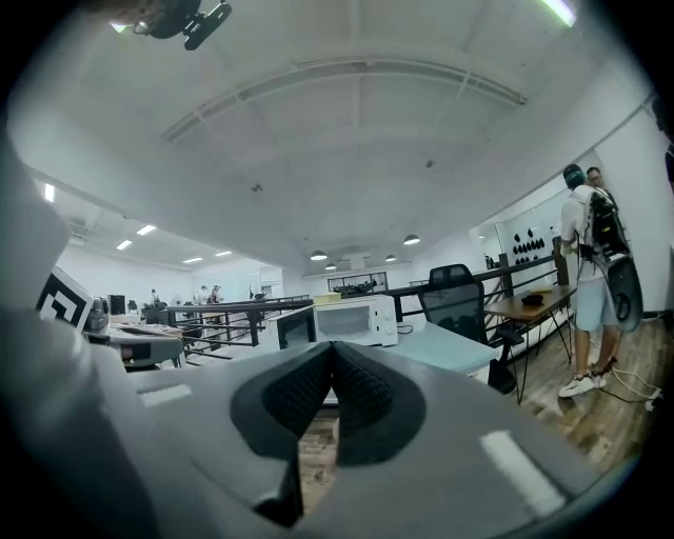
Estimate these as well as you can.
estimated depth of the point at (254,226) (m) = 3.96
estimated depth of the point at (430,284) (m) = 1.24
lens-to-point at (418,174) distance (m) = 3.26
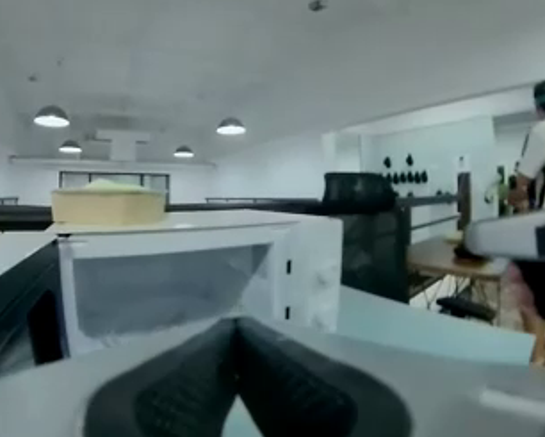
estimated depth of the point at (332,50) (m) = 3.88
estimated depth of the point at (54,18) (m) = 2.10
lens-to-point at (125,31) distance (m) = 2.75
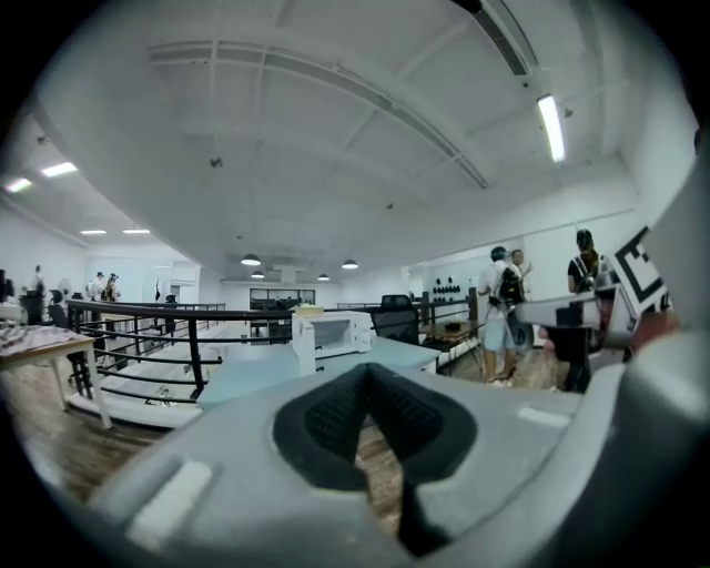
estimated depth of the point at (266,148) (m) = 2.19
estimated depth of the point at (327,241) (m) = 5.42
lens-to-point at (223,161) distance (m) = 2.09
